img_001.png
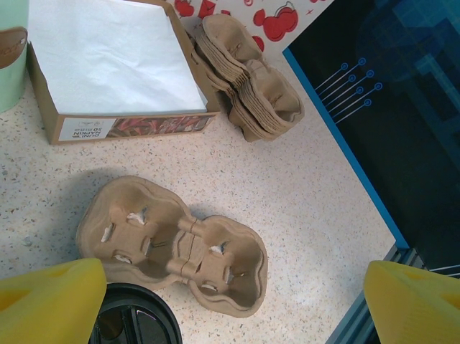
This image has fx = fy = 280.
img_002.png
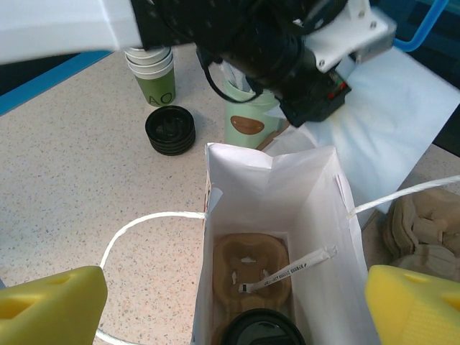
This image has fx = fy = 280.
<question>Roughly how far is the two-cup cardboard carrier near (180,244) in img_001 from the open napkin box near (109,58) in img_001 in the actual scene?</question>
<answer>About 0.258 m</answer>
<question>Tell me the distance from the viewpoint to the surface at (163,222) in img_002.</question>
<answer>About 0.477 m</answer>
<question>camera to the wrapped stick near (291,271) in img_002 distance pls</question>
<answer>About 0.304 m</answer>
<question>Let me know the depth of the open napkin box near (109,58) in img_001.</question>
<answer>About 0.361 m</answer>
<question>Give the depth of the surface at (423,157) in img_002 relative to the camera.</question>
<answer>About 0.553 m</answer>
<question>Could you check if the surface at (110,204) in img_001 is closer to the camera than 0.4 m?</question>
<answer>Yes</answer>
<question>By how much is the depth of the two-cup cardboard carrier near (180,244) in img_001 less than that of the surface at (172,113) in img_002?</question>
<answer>0.251 m</answer>
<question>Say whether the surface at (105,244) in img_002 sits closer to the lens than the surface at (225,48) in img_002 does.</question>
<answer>No</answer>
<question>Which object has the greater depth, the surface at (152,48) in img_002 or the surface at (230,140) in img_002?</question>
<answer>The surface at (230,140) in img_002</answer>
